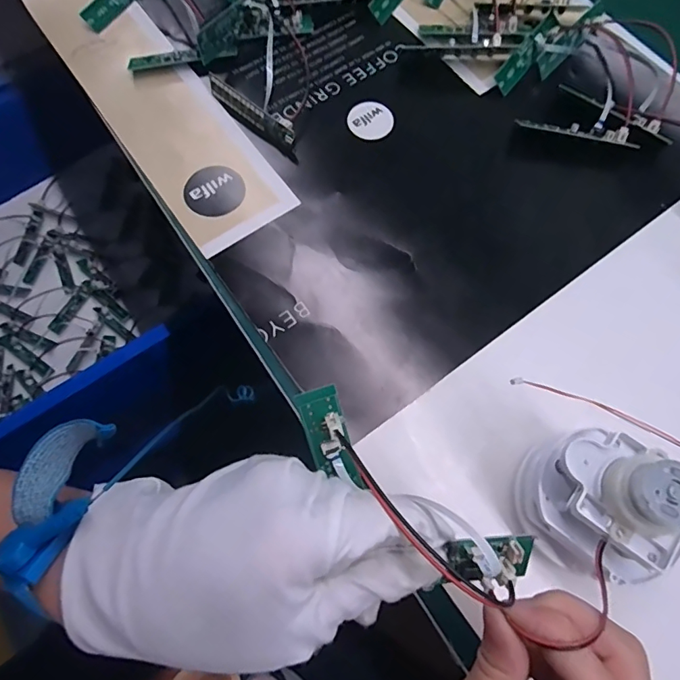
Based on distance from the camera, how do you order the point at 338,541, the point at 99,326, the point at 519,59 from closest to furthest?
1. the point at 338,541
2. the point at 519,59
3. the point at 99,326

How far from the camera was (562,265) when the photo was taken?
11.92 inches

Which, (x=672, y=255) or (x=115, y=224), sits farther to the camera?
(x=115, y=224)

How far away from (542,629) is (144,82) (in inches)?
16.68

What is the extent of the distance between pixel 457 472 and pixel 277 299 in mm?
149

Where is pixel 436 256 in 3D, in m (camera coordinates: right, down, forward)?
(0.064, -0.055, 0.309)

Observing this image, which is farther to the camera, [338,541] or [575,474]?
[575,474]

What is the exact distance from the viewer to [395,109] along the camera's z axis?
1.150 ft

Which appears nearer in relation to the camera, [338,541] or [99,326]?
[338,541]

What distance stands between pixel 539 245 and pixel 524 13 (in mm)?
211

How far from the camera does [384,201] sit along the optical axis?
0.324 meters

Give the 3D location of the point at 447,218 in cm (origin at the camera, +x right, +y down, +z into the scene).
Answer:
(7.3, -8.3, 31.9)

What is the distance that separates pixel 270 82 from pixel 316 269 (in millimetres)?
165

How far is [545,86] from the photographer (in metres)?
0.372

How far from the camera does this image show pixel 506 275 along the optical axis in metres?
0.302

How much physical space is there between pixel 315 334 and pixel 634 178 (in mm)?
255

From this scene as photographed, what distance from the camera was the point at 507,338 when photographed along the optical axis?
0.286 metres

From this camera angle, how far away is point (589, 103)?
1.088 feet

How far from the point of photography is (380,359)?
0.283m

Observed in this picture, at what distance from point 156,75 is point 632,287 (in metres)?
0.377

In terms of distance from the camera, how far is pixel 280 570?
0.141 meters

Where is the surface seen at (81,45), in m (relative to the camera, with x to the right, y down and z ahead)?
(-0.205, -0.234, 0.371)

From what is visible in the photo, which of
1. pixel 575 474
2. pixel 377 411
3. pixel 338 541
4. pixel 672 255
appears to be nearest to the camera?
pixel 338 541
